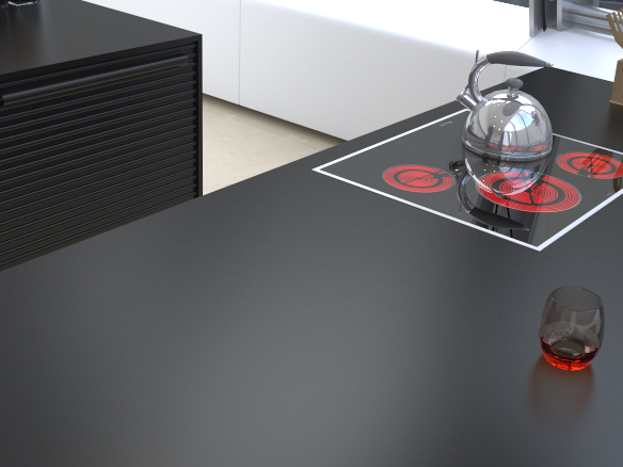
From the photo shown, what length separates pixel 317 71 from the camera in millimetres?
4566

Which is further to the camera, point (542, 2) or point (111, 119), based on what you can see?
point (542, 2)

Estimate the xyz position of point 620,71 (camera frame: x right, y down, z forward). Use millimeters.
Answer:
(875, -458, 2600)

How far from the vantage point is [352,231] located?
1.80 metres

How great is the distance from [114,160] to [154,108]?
213mm

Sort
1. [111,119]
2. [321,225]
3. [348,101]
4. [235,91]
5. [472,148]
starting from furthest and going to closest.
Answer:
[235,91] > [348,101] > [111,119] > [472,148] > [321,225]

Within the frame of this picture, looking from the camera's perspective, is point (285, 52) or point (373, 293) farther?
point (285, 52)

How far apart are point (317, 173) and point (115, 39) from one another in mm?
1205

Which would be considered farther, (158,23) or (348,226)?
(158,23)

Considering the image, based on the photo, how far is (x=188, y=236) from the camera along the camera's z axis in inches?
69.2

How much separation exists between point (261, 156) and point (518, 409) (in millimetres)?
3287

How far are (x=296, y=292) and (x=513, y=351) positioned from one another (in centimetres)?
37

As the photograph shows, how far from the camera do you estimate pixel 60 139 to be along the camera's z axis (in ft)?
9.28

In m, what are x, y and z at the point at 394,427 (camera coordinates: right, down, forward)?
(0.11, 0.26, 1.26)

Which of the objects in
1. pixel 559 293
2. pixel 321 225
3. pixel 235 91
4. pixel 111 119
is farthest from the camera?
pixel 235 91

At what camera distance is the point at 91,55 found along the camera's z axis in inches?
110

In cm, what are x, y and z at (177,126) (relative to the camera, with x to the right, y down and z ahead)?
(-44, -36, 317)

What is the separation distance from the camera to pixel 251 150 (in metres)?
4.55

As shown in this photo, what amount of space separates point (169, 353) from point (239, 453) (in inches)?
9.9

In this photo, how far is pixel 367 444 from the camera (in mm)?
1232

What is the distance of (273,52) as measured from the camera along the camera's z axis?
4.72 m

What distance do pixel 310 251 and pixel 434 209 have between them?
32cm

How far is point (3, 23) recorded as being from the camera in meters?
3.08
